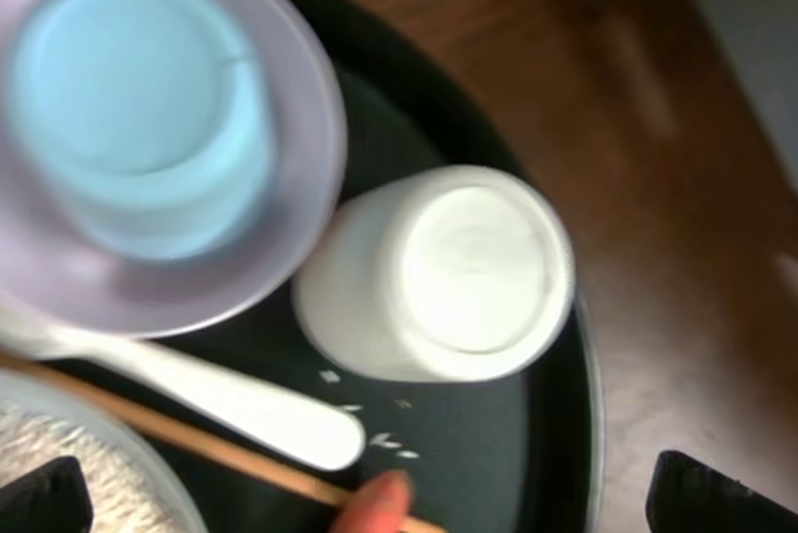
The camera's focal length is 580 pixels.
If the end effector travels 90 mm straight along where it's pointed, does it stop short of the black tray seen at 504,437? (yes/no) Yes
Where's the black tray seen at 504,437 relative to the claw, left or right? Right
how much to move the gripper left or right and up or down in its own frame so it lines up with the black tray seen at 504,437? Right: 54 mm; down: 91 mm
